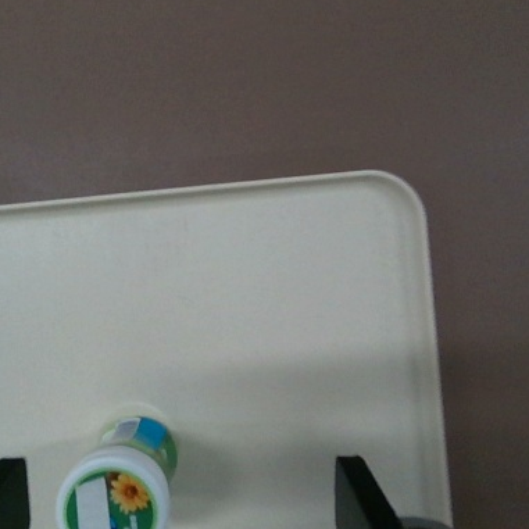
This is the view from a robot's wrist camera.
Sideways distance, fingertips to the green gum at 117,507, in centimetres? 4.0 cm left.
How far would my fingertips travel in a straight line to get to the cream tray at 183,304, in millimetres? Around 189 mm to the cream tray at 183,304.
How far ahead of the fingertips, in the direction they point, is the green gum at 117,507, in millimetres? Around 96 mm forward.
